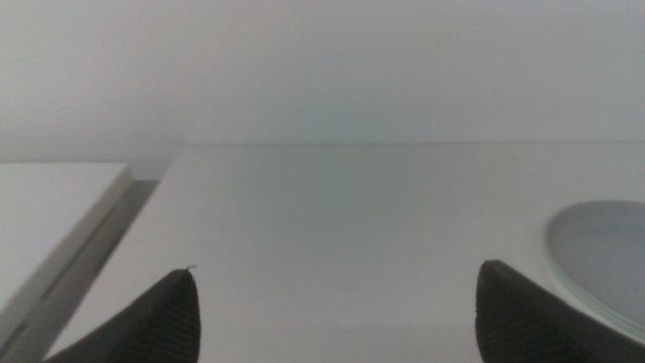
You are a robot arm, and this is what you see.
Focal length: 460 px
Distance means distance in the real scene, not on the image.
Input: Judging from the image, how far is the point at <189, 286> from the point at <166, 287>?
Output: They're about 0.9 centimeters apart.
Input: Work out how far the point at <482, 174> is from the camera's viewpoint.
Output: About 54.4 centimeters.
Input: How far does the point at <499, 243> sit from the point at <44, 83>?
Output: 58.3 centimeters or so.
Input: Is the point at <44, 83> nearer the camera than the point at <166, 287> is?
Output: No.
